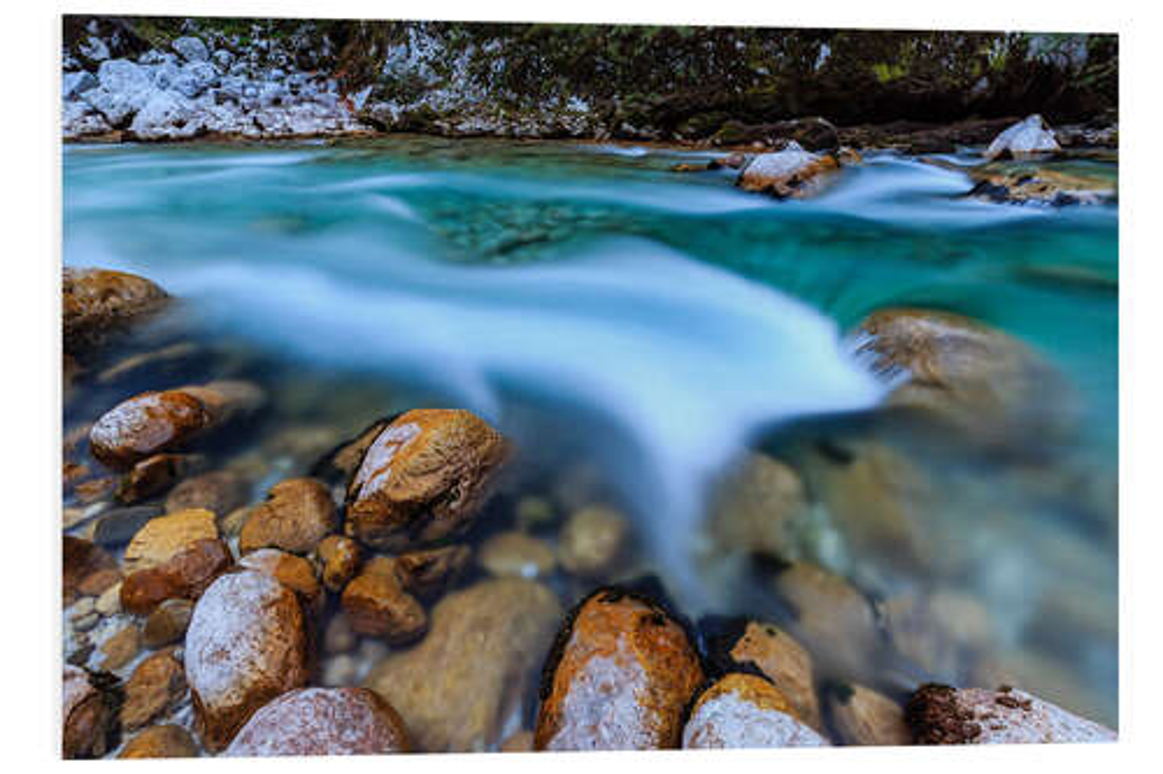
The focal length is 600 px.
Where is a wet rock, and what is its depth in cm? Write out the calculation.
Location: (966, 375)
Edge pixels: (857, 328), (1073, 419)
Span in the image = sqrt((1073 - 857)^2 + (419 - 328)^2) = 234 px
Actual span ≈ 70.0 cm
Depth = focal length * actual span / span in the image = 600 * 70.0 / 234 = 179.5 cm
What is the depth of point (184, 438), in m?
1.76
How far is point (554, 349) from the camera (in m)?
2.03
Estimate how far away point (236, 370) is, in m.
1.93
